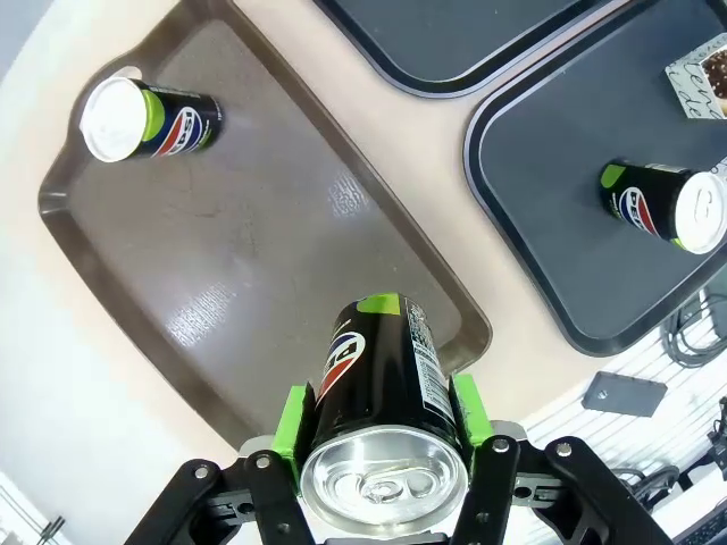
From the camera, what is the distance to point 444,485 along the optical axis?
4.15 inches

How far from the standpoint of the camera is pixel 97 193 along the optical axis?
339 mm

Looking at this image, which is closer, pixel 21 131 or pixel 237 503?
pixel 237 503

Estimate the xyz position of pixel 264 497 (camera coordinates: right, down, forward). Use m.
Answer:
(-0.024, 0.053, 0.088)

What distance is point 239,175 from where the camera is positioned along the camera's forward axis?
323 mm

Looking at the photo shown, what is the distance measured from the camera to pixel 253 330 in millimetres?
372

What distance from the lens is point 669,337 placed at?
0.485 m

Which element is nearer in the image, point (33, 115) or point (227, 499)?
point (227, 499)

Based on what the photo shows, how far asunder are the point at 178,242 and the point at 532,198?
1.009 feet

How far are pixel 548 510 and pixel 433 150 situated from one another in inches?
10.62

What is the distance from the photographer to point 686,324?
47.1cm

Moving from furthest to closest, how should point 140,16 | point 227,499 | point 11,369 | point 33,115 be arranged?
1. point 11,369
2. point 33,115
3. point 140,16
4. point 227,499

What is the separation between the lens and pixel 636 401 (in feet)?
1.723

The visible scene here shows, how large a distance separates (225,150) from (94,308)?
238mm

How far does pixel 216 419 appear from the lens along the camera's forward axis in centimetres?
39.4

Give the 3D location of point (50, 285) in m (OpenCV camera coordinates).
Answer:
(-0.365, 0.009, 0.384)

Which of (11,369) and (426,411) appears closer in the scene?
(426,411)

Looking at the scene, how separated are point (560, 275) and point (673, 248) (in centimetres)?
12.6

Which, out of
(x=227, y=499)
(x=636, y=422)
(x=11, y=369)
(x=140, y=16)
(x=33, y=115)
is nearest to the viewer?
(x=227, y=499)

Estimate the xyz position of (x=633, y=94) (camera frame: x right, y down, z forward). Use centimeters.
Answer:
(22.8, -15.5, 27.1)

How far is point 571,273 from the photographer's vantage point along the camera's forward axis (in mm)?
328

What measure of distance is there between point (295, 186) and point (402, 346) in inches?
8.59

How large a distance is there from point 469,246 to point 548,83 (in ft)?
0.493
